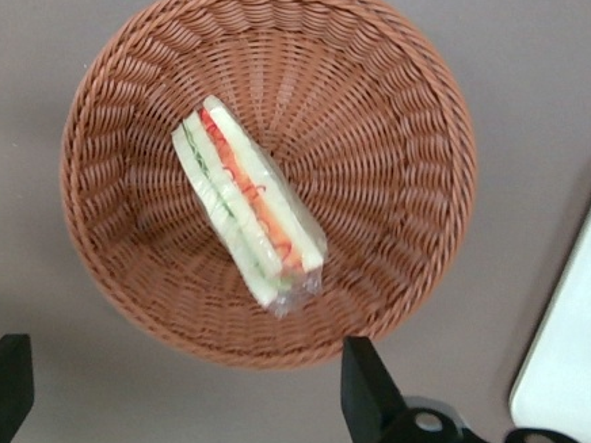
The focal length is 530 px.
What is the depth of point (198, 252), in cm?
43.0
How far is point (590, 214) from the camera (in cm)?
42.0
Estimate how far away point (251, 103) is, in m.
0.399
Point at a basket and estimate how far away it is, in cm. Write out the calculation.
Location: (332, 80)
Edges: (61, 169), (475, 169)
Apparent size = 475 - 61 = 414 px
Physical size ≈ 28.8 cm
Depth = focal length · physical size / apparent size = 530 · 28.8 / 414 = 36.9 cm
